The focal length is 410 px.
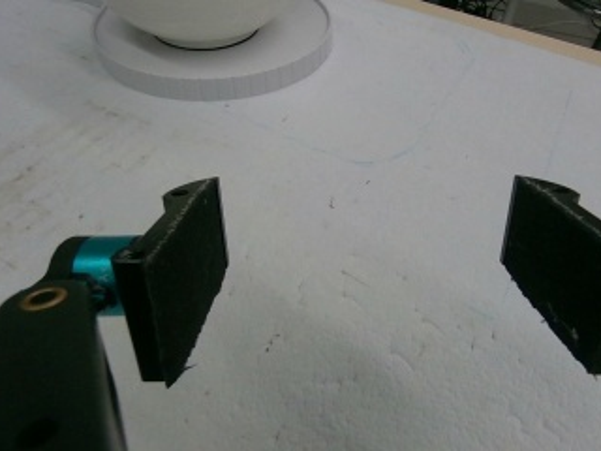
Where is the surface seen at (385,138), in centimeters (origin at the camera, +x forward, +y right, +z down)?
(23.1, 4.9, -5.0)

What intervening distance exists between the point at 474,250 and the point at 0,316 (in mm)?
168

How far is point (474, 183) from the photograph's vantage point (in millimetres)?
207

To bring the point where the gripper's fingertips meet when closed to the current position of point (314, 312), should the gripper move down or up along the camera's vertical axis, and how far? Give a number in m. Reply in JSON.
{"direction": "down", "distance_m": 0.028}

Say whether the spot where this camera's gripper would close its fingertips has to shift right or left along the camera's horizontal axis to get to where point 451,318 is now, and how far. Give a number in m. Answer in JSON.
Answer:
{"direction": "right", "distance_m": 0.043}

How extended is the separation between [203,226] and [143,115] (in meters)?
0.174

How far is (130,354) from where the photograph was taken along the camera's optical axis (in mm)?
151

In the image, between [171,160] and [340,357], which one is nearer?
[340,357]

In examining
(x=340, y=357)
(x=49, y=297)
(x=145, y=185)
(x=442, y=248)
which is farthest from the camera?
(x=145, y=185)

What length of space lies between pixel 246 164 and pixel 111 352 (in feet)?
0.360

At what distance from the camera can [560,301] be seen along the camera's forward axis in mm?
85

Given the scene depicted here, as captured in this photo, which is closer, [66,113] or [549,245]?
[549,245]

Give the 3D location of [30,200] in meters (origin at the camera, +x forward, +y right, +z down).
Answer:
(0.204, -0.128, -0.012)

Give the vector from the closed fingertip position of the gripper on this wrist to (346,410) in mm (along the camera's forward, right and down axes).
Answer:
(26, -2, 56)

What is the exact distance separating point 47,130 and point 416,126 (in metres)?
0.209

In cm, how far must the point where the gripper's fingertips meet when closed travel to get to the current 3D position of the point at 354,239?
7.3

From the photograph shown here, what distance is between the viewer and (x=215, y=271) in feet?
0.353

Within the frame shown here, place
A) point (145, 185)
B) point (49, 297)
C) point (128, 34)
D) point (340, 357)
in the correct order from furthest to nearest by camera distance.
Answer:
point (128, 34) → point (145, 185) → point (340, 357) → point (49, 297)

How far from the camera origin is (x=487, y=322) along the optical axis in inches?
6.16

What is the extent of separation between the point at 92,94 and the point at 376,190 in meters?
0.186

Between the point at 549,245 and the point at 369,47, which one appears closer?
the point at 549,245

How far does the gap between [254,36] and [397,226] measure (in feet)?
0.582

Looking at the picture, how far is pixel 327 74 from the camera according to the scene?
0.902 ft

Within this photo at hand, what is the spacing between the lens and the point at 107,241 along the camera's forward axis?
3.42 inches

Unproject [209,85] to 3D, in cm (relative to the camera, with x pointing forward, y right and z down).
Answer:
(25.1, -5.4, -8.5)

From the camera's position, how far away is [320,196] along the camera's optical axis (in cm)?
20.2

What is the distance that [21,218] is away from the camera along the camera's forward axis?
0.196m
